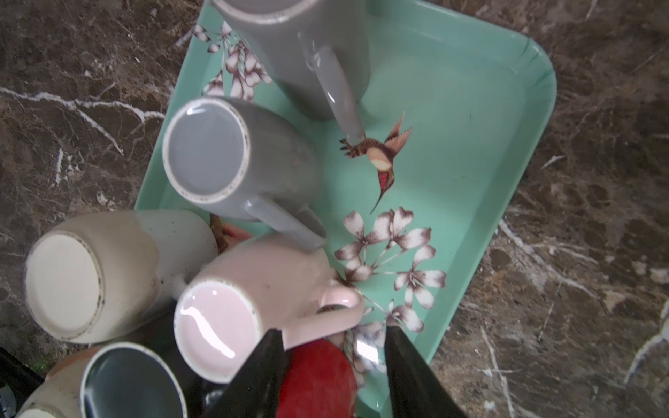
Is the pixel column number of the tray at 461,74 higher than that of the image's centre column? yes
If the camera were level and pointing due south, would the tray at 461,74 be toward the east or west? west
